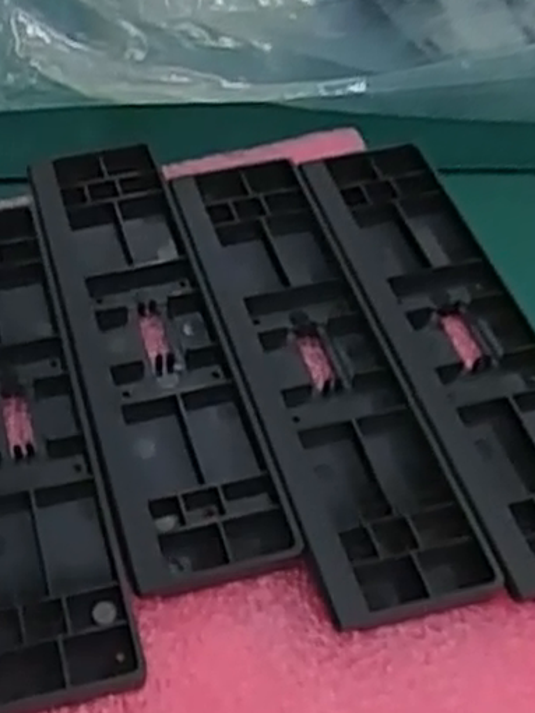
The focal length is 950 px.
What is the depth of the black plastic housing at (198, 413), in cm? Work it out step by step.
Endpoints: (99, 150), (226, 581)
True span ~ 12.9 cm
Apparent span = sqrt((226 - 99)**2 + (581 - 150)**2) = 449 px
Depth = focal length * true span / apparent span = 950 * 12.9 / 449 = 27.3 cm
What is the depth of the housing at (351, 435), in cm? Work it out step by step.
Endpoints: (253, 164), (428, 613)
True span ~ 13.6 cm
Apparent span = sqrt((428 - 253)**2 + (613 - 164)**2) = 482 px
Depth = focal length * true span / apparent span = 950 * 13.6 / 482 = 26.8 cm
